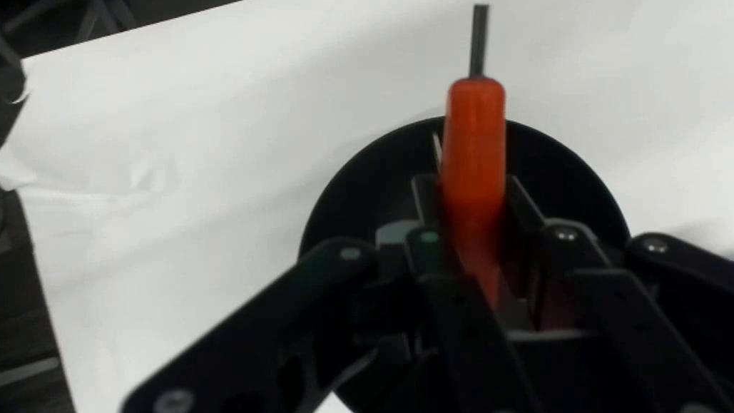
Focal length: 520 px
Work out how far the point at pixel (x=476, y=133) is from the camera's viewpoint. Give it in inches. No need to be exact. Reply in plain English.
The estimated depth of the point at pixel (x=476, y=133) from the camera is 6in.
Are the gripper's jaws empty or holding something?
Holding something
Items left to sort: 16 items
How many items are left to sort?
16 items
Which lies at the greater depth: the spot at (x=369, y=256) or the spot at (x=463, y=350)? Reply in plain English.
Of the spot at (x=369, y=256) and the spot at (x=463, y=350), the one with the larger depth is the spot at (x=369, y=256).
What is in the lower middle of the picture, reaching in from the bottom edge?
It is a black robotic gripper with jointed fingers.
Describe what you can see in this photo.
A black gripper is holding an orange-red tool with a thin metal shaft. Below it is a round black container on a white, paper-like surface. Dark areas show past the edge of the white surface on the left.
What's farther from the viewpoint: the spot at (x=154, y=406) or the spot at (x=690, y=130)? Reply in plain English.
Between the spot at (x=154, y=406) and the spot at (x=690, y=130), the one lying at greater depth is the spot at (x=690, y=130).
